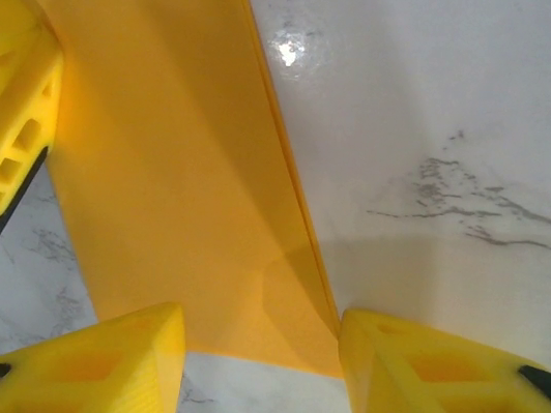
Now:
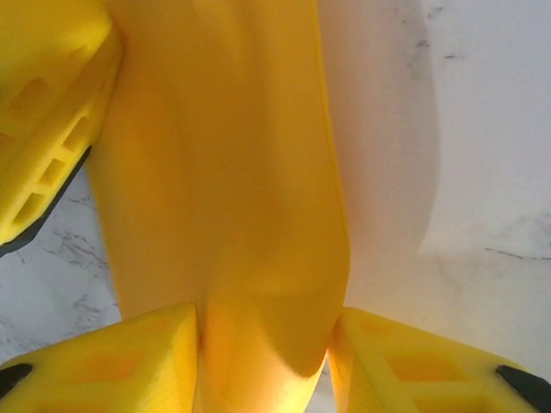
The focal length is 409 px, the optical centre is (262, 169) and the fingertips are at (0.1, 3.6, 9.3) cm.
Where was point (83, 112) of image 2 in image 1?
[29, 114]
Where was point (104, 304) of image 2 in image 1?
[80, 295]
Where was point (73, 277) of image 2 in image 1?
[51, 271]
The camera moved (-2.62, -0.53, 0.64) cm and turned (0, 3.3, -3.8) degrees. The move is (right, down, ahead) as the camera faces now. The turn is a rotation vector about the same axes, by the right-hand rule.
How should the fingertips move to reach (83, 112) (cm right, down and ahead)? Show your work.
Match in image 1: (29, 114)
Lens distortion: small
Corrected for the turn = (29, 114) rotated by (0, -3.3, 3.8) degrees = (1, 95)
Disparity in x = 1 - 83 = -82 px
Pixels from centre = 1 - 262 = -261 px
Depth = (focal length * move right - pixels from centre * move ahead) / disparity = (409 * (-2.62) - (-261) * 0.64) / (-82) = (-1071.58 - (-167.04)) / (-82) = -904.54 / (-82) = 11.0 cm
Right of the camera = (x - centre x) * depth / focal length = (83 - 262) * 11.0 / 409 = -4.8 cm
Down from the camera = (y - centre y) * depth / focal length = (112 - 169) * 11.0 / 409 = -1.5 cm
Offset = (right, down, depth) - fingertips = (-4.8, -1.5, 11.0) - (0.1, 3.6, 9.3) = (-4.9, -5.1, 1.7) cm
Between the fingers? no
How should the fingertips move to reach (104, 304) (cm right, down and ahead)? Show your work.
Match in image 1: (80, 295)
Lens distortion: small
Corrected for the turn = (80, 295) rotated by (0, -3.3, 3.8) degrees = (43, 285)
Disparity in x = 43 - 104 = -61 px
Pixels from centre = 43 - 262 = -219 px
Depth = (focal length * move right - pixels from centre * move ahead) / disparity = (409 * (-2.62) - (-219) * 0.64) / (-61) = (-1071.58 - (-140.16)) / (-61) = -931.42 / (-61) = 15.3 cm
Right of the camera = (x - centre x) * depth / focal length = (104 - 262) * 15.3 / 409 = -5.9 cm
Down from the camera = (y - centre y) * depth / focal length = (304 - 169) * 15.3 / 409 = 5.1 cm
Offset = (right, down, depth) - fingertips = (-5.9, 5.1, 15.3) - (0.1, 3.6, 9.3) = (-6.0, 1.5, 6.0) cm
Between the fingers? no
